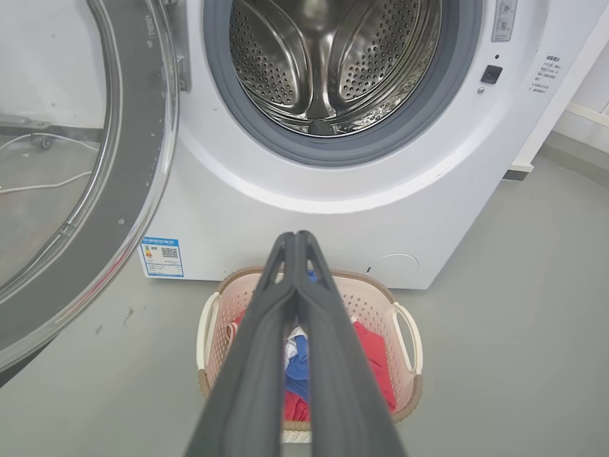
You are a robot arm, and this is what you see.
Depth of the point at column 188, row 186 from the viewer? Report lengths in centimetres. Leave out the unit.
48.8
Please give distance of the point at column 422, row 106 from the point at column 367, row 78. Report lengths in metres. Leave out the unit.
0.383
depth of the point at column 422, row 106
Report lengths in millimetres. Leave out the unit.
442
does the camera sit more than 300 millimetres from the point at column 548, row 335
Yes
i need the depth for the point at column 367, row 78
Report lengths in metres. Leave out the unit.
0.767
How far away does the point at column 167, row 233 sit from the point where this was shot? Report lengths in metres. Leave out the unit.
0.554
